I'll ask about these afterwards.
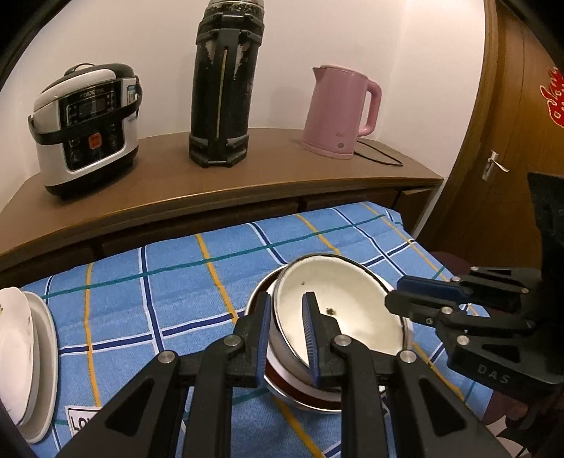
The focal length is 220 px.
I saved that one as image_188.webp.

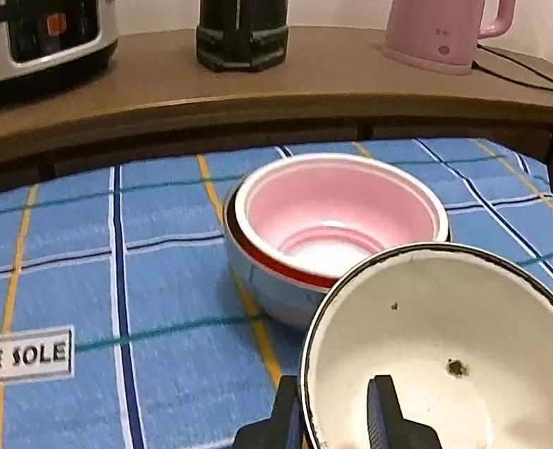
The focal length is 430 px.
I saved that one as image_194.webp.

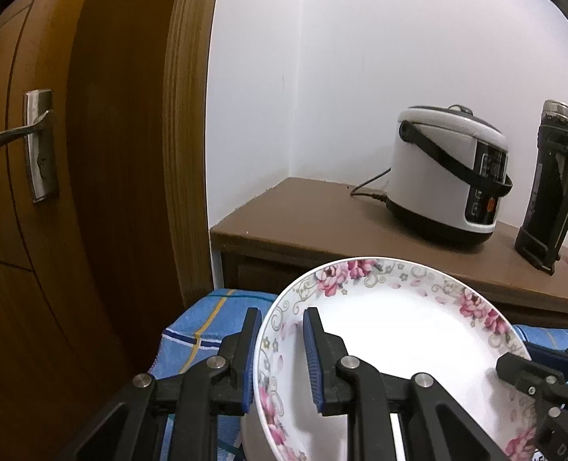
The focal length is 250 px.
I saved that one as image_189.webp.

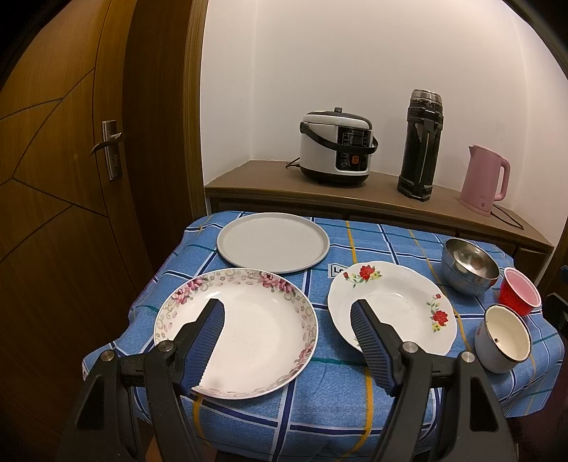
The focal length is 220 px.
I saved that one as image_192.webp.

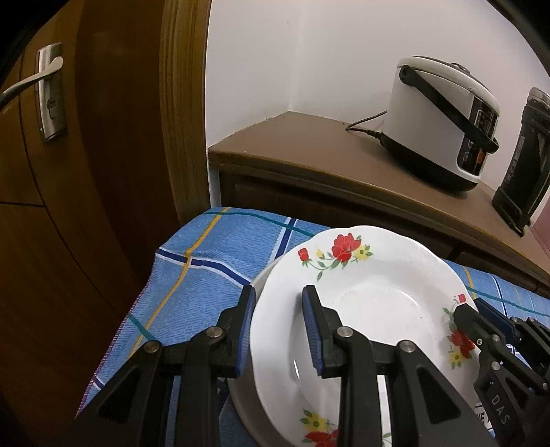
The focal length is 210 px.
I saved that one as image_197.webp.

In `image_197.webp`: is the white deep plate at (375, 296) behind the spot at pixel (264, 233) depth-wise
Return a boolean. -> false
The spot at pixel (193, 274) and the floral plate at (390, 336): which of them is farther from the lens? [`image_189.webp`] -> spot at pixel (193, 274)
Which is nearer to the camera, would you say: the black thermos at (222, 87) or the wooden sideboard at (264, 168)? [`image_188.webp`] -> black thermos
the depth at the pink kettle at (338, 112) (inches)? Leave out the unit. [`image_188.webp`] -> 16.5
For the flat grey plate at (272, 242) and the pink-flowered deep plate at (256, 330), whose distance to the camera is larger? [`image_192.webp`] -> flat grey plate
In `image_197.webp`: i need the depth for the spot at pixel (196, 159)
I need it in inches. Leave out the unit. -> 8.5
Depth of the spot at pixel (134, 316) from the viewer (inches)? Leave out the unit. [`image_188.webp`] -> 6.5
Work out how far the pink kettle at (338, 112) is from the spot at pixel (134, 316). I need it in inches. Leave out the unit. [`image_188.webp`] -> 20.6
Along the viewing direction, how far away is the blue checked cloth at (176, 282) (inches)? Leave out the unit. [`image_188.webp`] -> 8.2
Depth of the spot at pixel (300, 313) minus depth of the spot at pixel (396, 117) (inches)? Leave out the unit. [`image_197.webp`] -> -5.2
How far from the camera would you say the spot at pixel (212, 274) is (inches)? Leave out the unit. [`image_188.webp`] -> 8.9
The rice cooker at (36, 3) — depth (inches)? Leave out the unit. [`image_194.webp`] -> 13.8
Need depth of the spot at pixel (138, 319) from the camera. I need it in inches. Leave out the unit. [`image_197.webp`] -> 5.6
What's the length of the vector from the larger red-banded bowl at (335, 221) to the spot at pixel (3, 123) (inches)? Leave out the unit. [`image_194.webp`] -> 13.8
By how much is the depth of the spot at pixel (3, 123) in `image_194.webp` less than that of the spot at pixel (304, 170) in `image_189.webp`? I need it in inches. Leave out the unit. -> 10.3
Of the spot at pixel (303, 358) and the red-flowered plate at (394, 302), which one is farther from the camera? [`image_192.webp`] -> red-flowered plate at (394, 302)
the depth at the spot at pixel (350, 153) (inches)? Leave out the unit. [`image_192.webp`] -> 19.8
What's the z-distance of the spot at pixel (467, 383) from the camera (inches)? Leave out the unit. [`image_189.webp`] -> 3.9
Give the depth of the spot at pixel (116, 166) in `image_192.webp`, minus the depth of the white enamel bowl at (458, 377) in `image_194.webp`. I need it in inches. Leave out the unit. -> 9.8
